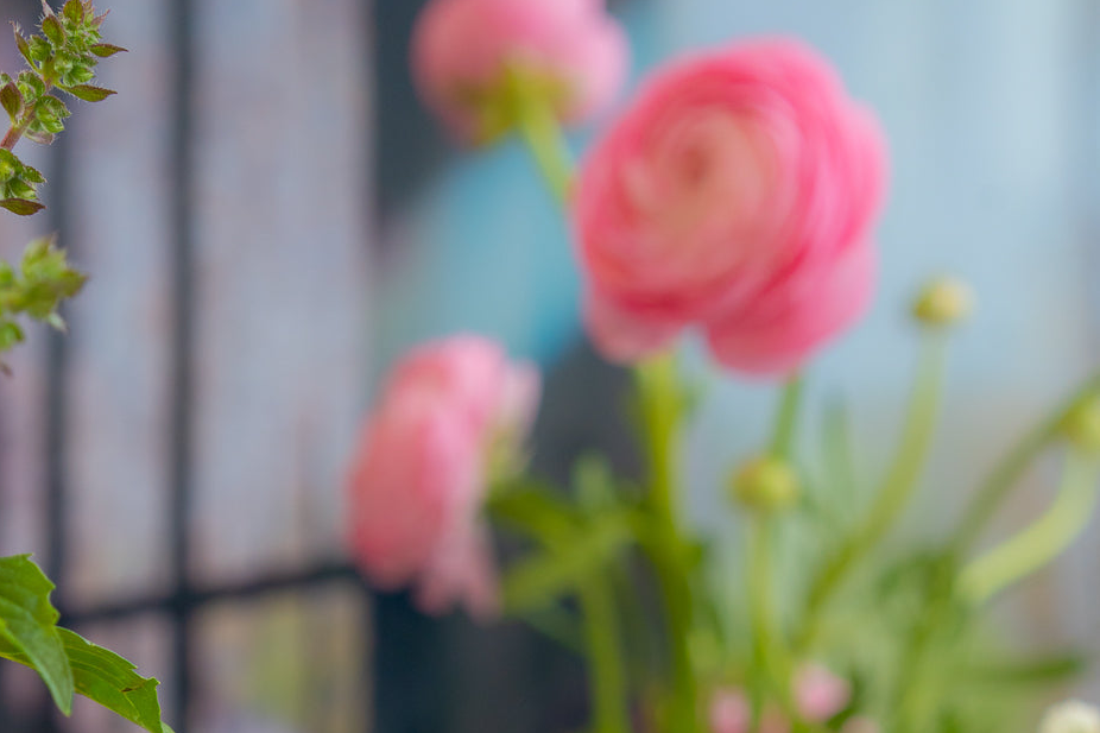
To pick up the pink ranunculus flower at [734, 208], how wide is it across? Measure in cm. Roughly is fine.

Roughly 6 centimetres.

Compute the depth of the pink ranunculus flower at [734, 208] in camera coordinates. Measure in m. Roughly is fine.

Depth: 0.46 metres.

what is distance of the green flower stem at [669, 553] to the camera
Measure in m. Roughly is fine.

The camera is 0.52 metres from the green flower stem at [669, 553].

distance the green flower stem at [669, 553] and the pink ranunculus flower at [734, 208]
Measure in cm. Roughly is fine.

Just about 9 centimetres.

